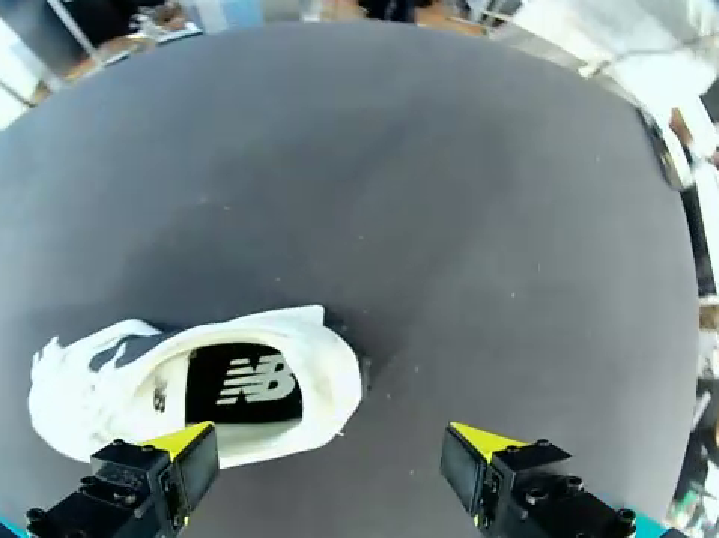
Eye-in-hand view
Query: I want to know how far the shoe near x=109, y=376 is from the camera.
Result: about 5.2 inches
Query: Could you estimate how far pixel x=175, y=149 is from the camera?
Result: about 9.5 inches
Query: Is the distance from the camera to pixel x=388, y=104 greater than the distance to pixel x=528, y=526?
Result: yes
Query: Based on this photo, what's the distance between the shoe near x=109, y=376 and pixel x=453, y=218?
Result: about 10.9 inches
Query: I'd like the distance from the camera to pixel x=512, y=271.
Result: about 10.3 inches
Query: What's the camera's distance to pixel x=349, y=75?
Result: about 10.8 inches
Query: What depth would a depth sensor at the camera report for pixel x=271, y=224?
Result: about 9.5 inches
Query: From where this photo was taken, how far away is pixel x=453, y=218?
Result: about 10.3 inches
